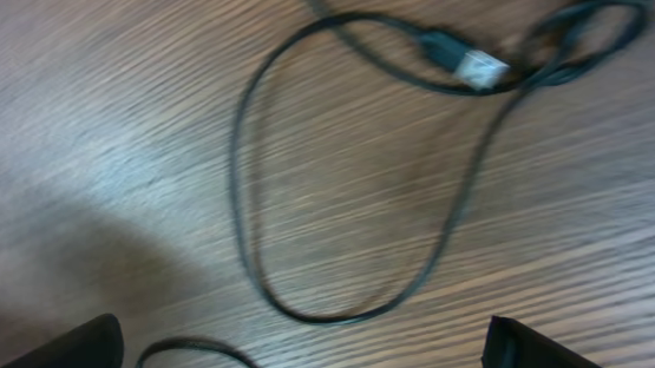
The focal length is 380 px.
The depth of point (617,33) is 14.9 cm.
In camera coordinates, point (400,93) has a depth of 16.5 cm.
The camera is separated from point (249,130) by 17.9 cm.
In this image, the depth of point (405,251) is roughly 17.9 cm.
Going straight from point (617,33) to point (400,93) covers 8.1 cm.
